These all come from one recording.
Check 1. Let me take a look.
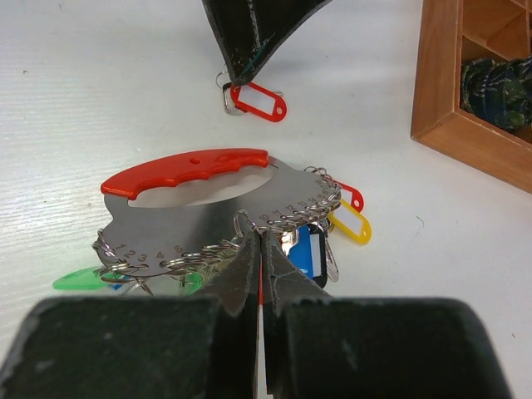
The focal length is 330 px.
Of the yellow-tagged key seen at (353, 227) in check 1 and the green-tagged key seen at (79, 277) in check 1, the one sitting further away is the yellow-tagged key.
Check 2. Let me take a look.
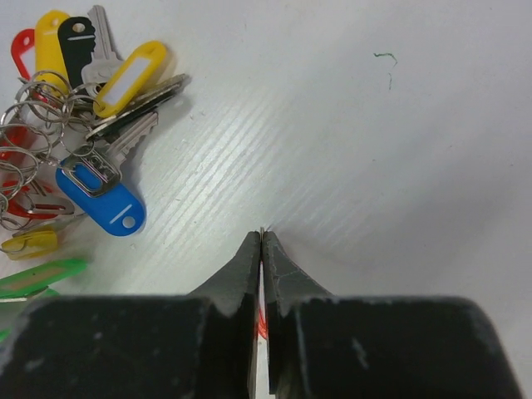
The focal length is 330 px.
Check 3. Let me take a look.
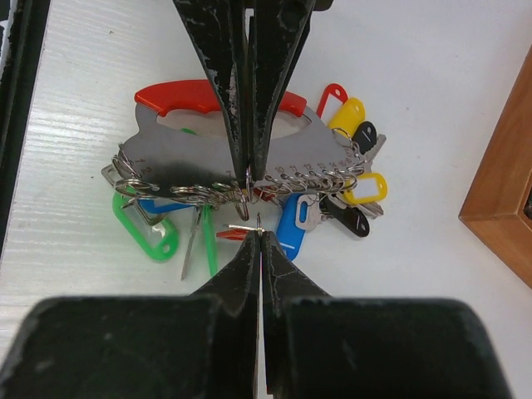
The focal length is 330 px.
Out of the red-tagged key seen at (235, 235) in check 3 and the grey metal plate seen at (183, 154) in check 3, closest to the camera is the grey metal plate.
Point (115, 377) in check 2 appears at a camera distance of 29 millimeters.
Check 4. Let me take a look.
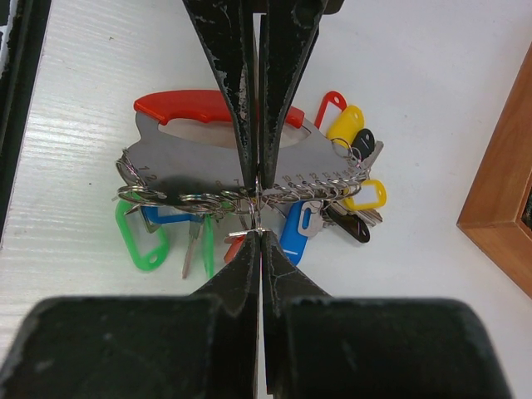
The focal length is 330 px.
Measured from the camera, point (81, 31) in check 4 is 187 millimeters away.
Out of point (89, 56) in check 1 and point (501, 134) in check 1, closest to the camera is point (89, 56) in check 1.
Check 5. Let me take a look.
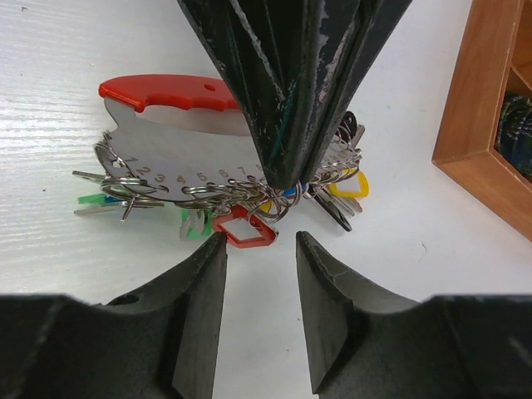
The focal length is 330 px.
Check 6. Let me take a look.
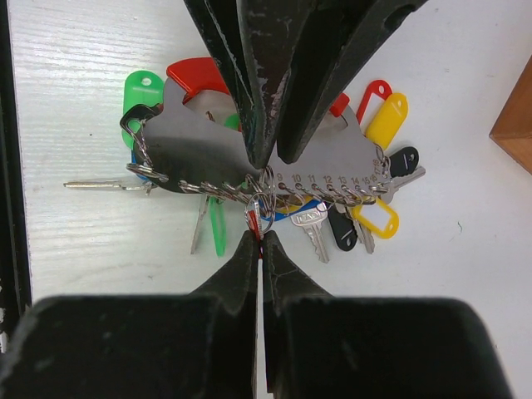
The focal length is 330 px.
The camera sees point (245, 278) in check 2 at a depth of 90 millimeters.
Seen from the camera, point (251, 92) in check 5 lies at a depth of 104 millimeters.
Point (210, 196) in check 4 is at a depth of 143 millimeters.
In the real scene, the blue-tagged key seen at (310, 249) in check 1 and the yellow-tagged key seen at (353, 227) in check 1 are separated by 55 millimeters, point to point.
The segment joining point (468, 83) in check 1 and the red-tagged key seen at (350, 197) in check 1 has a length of 146 millimeters.
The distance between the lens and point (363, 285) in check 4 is 241 millimeters.
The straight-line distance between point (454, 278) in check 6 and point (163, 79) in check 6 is 267 millimeters.
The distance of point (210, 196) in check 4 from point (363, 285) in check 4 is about 153 millimeters.
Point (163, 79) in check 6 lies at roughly 187 millimeters from the camera.
